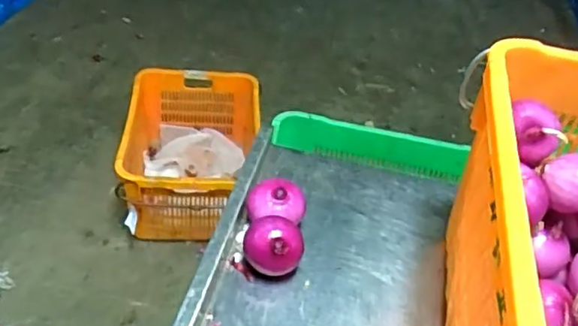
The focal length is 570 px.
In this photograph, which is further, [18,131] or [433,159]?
[18,131]

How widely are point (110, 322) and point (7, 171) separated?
575 millimetres

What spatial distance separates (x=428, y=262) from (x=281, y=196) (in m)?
0.218

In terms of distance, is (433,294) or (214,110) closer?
(433,294)

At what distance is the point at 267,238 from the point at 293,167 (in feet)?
0.694

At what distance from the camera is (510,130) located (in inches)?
22.64

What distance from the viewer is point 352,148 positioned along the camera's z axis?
4.098 feet

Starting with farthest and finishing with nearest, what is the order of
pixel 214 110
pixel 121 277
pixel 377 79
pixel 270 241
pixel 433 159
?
pixel 377 79 > pixel 214 110 > pixel 121 277 > pixel 433 159 > pixel 270 241

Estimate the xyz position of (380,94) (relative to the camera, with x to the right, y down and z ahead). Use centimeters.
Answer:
(33.4, -25.1, 209.8)

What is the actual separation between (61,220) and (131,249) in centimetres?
21.3

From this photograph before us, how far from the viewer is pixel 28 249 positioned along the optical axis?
4.956 feet

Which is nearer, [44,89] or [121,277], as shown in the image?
[121,277]

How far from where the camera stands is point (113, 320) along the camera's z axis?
1370mm

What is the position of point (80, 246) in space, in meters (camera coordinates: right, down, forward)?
(-0.546, 0.219, 1.503)

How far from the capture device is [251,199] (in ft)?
2.492

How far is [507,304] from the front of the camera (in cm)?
44.7

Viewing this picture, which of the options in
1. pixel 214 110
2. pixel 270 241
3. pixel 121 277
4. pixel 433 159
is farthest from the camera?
pixel 214 110

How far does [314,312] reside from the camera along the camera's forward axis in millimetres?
700

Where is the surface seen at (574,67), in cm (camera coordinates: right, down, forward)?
(34.5, -11.6, 69.3)

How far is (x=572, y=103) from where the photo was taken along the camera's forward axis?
72.0 centimetres

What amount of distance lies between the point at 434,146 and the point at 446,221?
43.3 cm

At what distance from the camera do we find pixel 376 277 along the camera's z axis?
74.8cm

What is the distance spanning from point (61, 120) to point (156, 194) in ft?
1.827
